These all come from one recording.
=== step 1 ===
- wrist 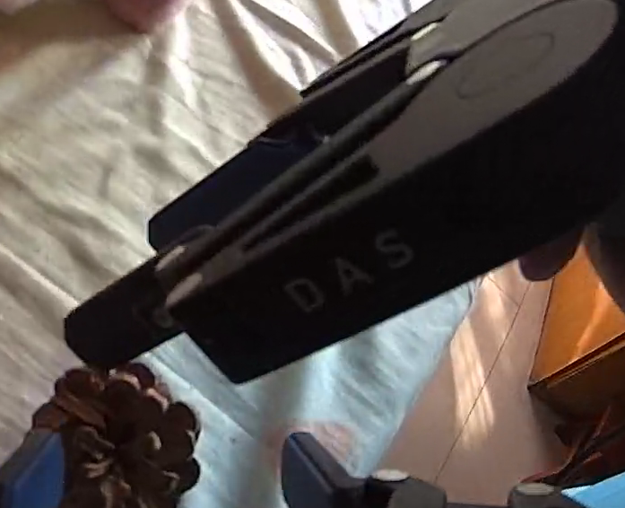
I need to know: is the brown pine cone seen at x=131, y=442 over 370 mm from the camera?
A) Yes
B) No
B) No

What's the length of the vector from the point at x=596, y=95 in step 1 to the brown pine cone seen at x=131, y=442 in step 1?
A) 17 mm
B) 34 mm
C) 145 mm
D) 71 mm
C) 145 mm

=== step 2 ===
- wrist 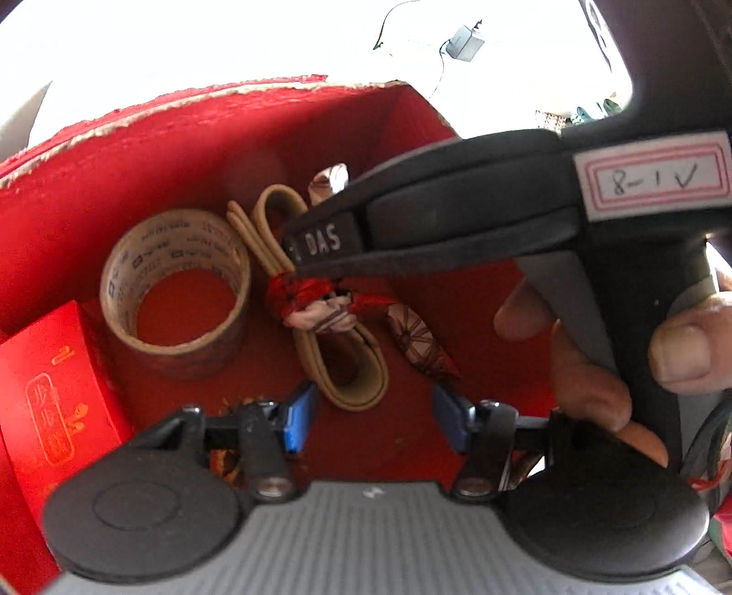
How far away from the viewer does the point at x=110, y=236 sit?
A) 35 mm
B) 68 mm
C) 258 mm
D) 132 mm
D) 132 mm

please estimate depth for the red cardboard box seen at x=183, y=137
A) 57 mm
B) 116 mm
B) 116 mm

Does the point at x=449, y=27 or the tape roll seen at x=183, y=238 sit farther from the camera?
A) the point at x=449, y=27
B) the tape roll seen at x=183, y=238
A) the point at x=449, y=27

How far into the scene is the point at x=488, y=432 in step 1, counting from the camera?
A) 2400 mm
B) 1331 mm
B) 1331 mm

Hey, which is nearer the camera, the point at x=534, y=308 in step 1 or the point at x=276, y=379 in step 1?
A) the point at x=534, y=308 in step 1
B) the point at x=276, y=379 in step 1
B) the point at x=276, y=379 in step 1

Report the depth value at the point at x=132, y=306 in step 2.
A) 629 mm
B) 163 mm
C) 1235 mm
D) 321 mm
B) 163 mm

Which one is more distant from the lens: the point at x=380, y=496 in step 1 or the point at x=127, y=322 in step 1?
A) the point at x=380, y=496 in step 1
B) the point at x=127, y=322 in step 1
B) the point at x=127, y=322 in step 1

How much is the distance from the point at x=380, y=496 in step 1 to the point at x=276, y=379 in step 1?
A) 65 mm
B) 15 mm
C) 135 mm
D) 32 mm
C) 135 mm

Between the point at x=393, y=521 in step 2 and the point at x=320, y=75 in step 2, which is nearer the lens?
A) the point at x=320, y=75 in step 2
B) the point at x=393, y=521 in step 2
B) the point at x=393, y=521 in step 2

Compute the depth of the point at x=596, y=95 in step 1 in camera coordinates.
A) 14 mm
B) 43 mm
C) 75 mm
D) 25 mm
C) 75 mm

